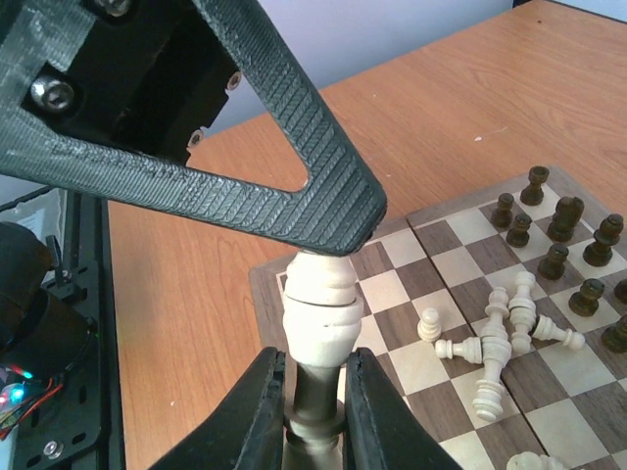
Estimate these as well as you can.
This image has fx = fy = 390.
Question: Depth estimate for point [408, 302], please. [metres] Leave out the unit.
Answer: 0.281

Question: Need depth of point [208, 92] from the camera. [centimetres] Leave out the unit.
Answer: 10.8

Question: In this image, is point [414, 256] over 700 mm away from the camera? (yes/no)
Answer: no

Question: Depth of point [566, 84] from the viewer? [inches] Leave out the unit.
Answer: 17.4

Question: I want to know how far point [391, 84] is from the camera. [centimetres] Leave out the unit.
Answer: 52.2

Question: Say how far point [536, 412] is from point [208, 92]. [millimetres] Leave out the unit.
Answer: 241

